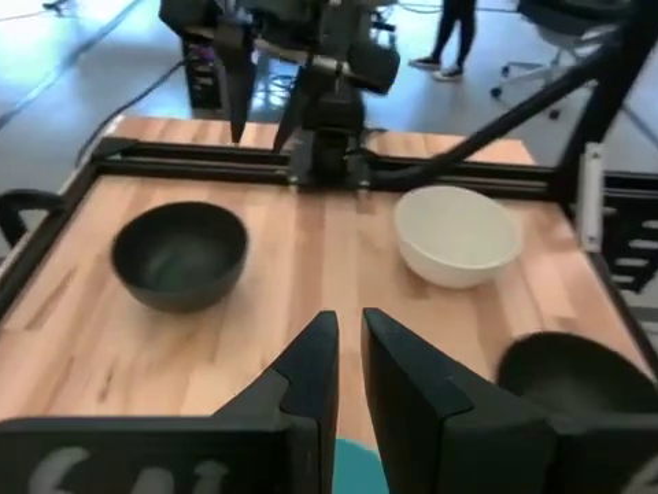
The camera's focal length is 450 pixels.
Which side of the image, left or right, is farther from the white bowl near [458, 232]?
Left.
Suppose the image is cut down the middle and the two halves trade places. Would the white bowl near [458, 232] then sit in the right-hand half?
No.
Hooking the black bowl near [181, 244] and towing it rightward across the picture would take it which way, toward the centre or away from the centre?
Toward the centre.
With 12 o'clock as straight ahead, which is closer to the direction of the black bowl near [181, 244] for a viewer in front of the camera looking back at it: 9 o'clock or 3 o'clock?
3 o'clock.
